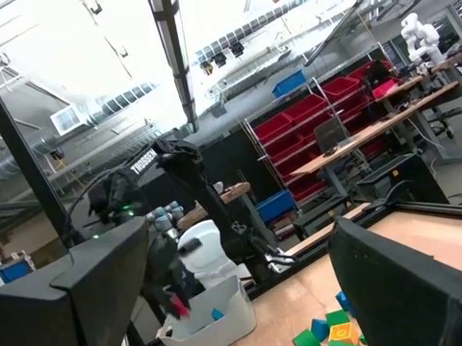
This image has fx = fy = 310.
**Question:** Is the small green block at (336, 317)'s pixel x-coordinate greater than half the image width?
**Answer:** yes

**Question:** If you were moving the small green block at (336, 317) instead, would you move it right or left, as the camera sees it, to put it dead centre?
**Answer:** left

